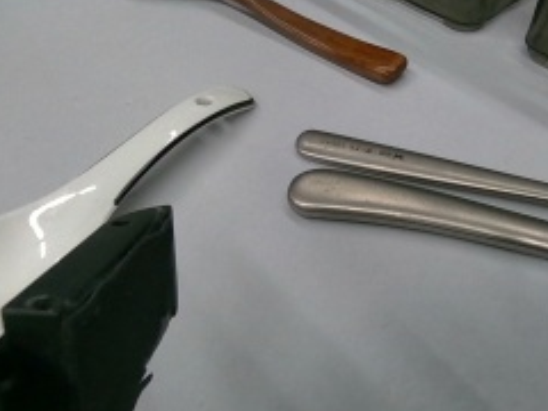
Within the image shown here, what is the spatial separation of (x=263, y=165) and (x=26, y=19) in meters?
0.16

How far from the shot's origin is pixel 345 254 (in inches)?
5.78

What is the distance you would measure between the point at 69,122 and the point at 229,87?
6.2 cm

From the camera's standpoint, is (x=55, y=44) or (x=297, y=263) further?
(x=55, y=44)

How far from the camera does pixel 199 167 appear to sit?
0.17m

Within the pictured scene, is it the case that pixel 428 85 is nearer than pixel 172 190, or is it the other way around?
pixel 172 190

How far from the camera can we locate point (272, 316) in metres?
0.14

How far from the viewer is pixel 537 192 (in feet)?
0.49

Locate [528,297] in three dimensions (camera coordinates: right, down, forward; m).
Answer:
(0.071, 0.026, 0.132)

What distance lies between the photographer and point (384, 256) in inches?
5.70

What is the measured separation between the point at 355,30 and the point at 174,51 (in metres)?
0.08

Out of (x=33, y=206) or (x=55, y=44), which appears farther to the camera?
(x=55, y=44)

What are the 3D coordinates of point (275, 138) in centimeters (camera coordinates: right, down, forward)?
(0.1, -2.4, 18.0)

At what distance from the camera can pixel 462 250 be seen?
0.14m

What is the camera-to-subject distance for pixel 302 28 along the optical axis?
0.21 m

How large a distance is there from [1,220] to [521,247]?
15.3cm

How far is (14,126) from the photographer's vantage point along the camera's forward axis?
0.20 metres

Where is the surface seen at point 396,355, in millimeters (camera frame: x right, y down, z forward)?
(32, 39, 127)

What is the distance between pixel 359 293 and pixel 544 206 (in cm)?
6.7

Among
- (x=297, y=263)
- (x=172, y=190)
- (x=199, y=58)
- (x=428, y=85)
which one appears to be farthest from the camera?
(x=199, y=58)

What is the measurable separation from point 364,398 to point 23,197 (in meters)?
0.13

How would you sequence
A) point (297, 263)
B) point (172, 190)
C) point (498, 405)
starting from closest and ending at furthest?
point (498, 405), point (297, 263), point (172, 190)

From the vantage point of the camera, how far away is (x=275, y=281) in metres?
0.14
